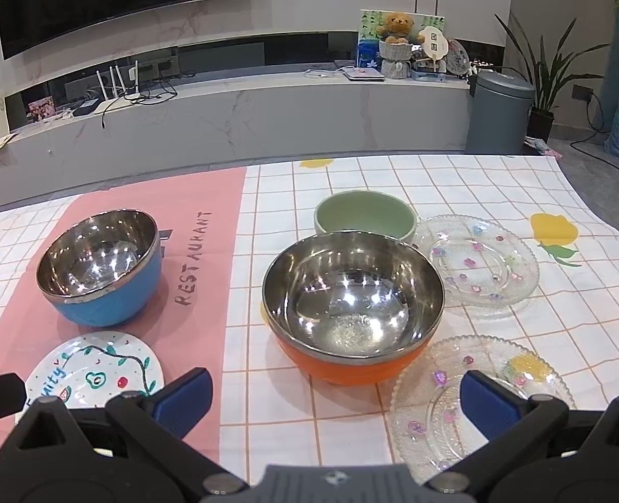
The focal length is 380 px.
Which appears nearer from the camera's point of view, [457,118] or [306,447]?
[306,447]

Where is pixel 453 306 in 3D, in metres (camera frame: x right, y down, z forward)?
(0.136, 0.051, 0.343)

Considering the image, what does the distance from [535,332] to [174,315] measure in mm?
343

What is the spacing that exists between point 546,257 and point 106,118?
1604 millimetres

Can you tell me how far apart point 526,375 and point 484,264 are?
0.481ft

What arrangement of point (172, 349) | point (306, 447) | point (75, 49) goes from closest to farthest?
point (306, 447) → point (172, 349) → point (75, 49)

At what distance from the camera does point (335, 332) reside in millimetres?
282

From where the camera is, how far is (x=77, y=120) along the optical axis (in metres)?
1.363

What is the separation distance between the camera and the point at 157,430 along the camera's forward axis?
2.79 inches

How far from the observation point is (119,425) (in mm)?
72

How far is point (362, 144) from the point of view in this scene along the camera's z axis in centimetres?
159.8

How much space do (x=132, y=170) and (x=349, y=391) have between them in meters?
1.562

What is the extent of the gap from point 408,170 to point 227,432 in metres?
0.453

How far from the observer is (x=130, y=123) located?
1.413 meters

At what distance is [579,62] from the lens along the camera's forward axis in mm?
1598

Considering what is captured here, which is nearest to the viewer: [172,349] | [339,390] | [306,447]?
[306,447]

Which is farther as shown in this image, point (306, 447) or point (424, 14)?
point (424, 14)

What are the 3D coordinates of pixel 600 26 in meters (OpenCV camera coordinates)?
(1.603, -1.337, 1.430)

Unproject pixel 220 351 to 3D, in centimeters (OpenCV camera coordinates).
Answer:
(-7.7, 8.4, 31.5)

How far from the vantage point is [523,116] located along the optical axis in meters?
1.303

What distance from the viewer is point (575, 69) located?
5.331 ft

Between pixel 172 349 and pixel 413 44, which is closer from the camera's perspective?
pixel 172 349

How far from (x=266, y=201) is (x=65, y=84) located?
169.6cm
